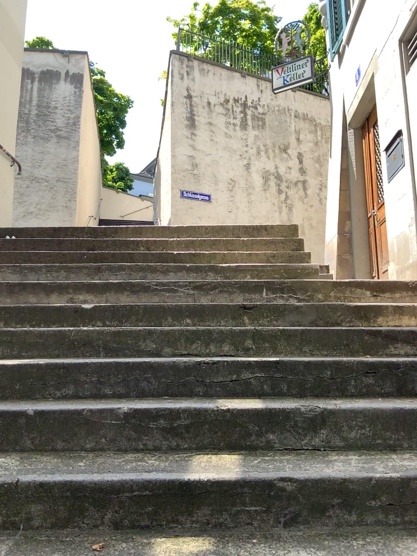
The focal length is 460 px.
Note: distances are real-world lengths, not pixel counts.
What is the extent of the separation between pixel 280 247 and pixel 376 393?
192 centimetres

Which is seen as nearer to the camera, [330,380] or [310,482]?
[310,482]

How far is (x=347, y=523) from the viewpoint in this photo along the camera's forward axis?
1426mm

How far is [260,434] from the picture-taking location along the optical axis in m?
1.77

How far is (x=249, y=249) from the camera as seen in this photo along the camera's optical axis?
147 inches

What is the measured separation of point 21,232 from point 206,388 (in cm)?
289

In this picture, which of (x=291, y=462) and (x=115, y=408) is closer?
(x=291, y=462)

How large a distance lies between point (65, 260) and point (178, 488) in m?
2.43

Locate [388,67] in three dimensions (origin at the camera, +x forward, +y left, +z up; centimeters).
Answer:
(464, -180, 209)

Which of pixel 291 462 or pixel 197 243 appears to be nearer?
pixel 291 462

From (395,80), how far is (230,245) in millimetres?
2386

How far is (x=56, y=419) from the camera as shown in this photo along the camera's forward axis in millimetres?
1812

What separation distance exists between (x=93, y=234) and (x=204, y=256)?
3.91ft

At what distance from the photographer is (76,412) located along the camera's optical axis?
6.00 feet

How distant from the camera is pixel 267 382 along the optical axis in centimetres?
210

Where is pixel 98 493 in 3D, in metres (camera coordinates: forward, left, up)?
(1.46, 0.35, -0.68)

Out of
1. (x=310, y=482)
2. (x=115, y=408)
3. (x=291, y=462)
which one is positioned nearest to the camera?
(x=310, y=482)

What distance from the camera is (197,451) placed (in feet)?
5.60

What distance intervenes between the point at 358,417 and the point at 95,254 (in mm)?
2479

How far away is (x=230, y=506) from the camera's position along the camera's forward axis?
4.78ft

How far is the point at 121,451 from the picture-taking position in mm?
1698

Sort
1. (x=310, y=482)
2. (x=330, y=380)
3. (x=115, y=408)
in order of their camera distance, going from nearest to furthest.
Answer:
(x=310, y=482) → (x=115, y=408) → (x=330, y=380)

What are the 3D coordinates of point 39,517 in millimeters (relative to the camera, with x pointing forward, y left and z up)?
(1422, 523, -738)
